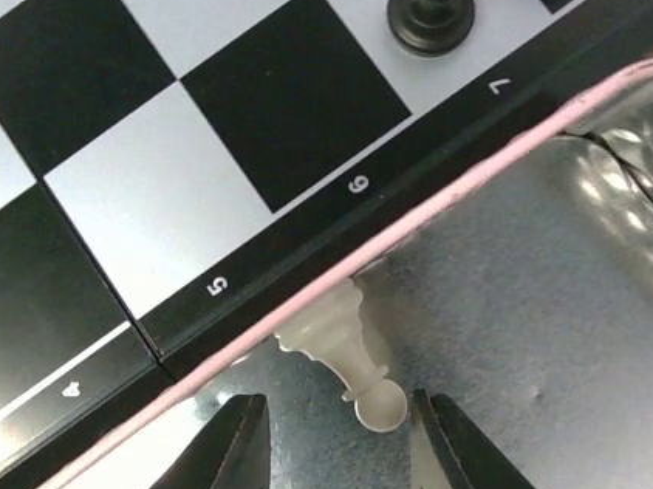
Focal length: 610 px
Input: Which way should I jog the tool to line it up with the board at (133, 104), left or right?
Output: To grasp the board at (133, 104), the jaws have to slide left.
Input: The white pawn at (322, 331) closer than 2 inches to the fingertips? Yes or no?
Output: Yes.
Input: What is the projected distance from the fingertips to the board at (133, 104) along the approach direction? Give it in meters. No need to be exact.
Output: To be level with the board at (133, 104), the gripper must still advance 0.04 meters.
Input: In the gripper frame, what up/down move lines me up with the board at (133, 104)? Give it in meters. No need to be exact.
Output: The up/down offset of the board at (133, 104) from the tool axis, in the gripper frame, is 0.04 meters up.
